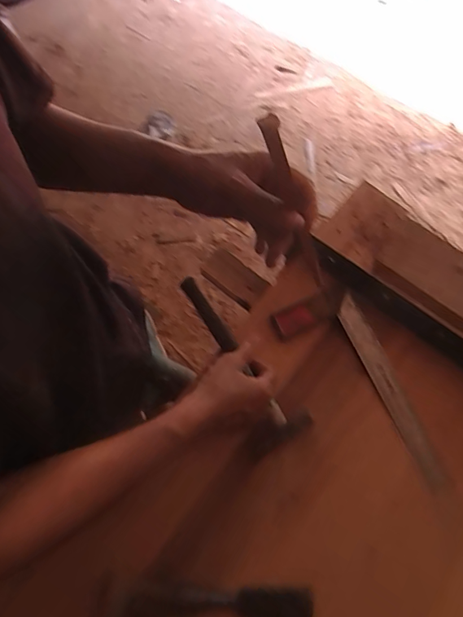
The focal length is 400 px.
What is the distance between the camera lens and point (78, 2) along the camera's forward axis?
1678 millimetres

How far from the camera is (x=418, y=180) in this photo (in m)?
1.62

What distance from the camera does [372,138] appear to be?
166.4cm

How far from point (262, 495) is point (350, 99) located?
1.72 meters

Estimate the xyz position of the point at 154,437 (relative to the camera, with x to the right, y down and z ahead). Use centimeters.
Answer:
(-7.7, 12.9, 39.4)

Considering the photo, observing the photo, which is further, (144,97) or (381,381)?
(144,97)

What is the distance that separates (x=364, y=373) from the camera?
1.843 feet

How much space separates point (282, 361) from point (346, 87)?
1609mm

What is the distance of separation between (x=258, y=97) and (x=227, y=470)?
5.428 feet

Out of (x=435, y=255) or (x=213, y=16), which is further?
(x=213, y=16)

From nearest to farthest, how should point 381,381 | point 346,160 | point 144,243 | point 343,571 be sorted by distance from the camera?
point 343,571, point 381,381, point 144,243, point 346,160

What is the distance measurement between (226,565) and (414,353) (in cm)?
36.8

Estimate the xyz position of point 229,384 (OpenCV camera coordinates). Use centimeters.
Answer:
(-0.2, 8.9, 46.2)

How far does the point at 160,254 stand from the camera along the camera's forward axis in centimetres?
148.0

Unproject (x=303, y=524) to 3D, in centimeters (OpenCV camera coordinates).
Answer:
(8.9, 26.6, 48.7)

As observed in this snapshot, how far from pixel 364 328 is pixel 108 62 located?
1.74 meters

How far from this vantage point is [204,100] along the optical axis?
171.4cm

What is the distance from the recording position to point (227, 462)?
51.0 cm

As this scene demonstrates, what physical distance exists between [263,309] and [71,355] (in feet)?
1.18

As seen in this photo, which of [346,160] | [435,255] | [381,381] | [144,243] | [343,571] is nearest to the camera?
[343,571]

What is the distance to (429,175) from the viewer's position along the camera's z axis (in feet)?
5.29

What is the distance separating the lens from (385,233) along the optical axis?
2.073 feet

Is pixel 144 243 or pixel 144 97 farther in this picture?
pixel 144 97
